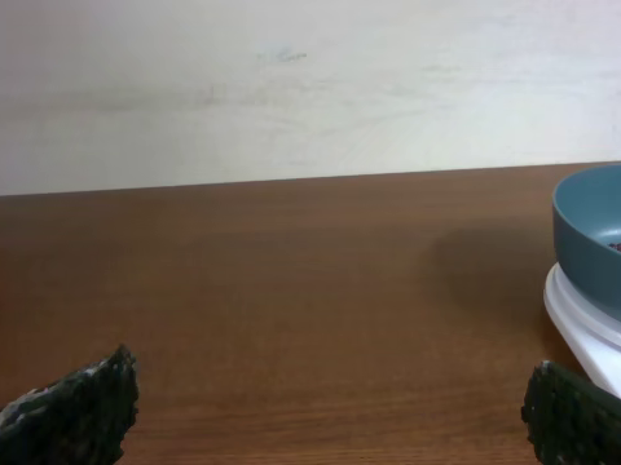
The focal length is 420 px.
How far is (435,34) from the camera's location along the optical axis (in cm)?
52.0

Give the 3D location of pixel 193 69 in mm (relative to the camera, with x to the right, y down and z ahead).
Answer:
(-152, -214, 560)

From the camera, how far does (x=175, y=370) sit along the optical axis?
328 mm

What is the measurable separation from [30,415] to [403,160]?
1.921 ft

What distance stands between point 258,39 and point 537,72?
369 mm

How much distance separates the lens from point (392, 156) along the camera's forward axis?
0.606 metres

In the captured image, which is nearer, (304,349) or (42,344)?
(304,349)

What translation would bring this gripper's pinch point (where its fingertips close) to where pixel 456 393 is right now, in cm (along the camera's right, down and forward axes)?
(9.4, 7.7, 18.6)

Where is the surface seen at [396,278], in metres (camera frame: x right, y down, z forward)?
(0.083, 0.044, 0.400)

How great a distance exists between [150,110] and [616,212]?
562mm

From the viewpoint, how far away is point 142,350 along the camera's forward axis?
349 mm

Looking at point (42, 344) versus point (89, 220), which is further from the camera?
point (89, 220)

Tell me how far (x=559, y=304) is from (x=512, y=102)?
0.348m

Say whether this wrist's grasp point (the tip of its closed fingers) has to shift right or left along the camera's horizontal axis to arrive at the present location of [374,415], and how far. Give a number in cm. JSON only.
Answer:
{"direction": "right", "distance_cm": 3.7}

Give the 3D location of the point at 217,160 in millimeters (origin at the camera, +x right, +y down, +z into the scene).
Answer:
(-134, -105, 625)

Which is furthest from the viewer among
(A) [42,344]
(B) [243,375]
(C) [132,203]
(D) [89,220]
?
(C) [132,203]

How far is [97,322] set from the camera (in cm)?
38.7

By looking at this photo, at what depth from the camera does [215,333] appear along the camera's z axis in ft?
1.172

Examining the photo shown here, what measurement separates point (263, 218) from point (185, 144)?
0.603 ft

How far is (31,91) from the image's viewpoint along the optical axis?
23.06 inches

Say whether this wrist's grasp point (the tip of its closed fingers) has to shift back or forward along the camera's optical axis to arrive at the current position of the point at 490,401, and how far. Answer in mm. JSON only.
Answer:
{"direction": "forward", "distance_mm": 178}

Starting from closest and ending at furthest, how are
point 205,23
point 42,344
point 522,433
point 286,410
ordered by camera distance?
point 522,433 → point 286,410 → point 42,344 → point 205,23

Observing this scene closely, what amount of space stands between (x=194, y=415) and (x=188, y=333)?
0.277ft

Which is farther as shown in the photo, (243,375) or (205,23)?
(205,23)

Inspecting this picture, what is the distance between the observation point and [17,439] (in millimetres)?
64

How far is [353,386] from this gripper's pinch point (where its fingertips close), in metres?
0.216

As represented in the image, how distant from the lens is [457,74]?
543 millimetres
